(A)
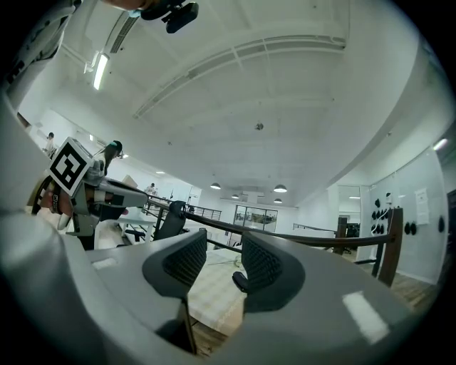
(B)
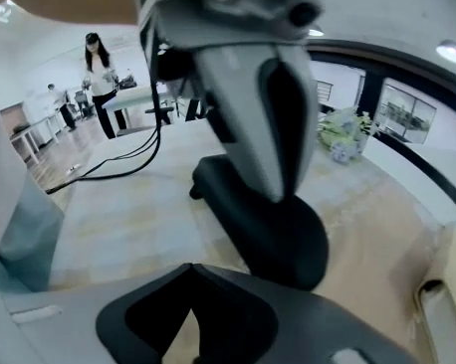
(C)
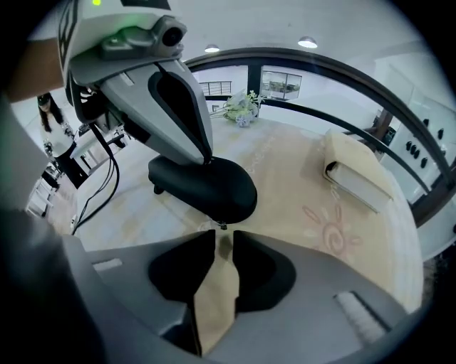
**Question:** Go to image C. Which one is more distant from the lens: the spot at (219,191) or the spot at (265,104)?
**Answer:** The more distant is the spot at (265,104).

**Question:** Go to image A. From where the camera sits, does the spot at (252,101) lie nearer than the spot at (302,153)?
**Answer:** Yes.

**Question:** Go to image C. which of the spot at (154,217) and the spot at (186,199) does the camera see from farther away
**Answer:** I'd go with the spot at (154,217).

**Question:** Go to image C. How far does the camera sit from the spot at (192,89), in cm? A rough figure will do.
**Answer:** Its depth is about 9 cm.

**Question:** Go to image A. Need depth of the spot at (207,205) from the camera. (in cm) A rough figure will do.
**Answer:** That's 648 cm.

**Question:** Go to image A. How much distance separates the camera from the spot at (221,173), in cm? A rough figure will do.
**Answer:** I'd say 575 cm.

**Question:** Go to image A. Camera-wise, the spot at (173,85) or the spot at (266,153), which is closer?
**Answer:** I'd say the spot at (173,85).

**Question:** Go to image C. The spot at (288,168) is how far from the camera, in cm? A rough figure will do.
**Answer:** It's roughly 18 cm from the lens.

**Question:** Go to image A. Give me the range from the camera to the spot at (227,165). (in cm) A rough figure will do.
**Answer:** Around 490 cm.

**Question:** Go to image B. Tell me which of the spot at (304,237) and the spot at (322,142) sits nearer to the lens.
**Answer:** It looks like the spot at (304,237) is nearer.

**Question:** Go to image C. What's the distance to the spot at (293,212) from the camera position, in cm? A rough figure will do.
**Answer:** It's 12 cm away.

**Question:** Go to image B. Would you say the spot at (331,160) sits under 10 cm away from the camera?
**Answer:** No.

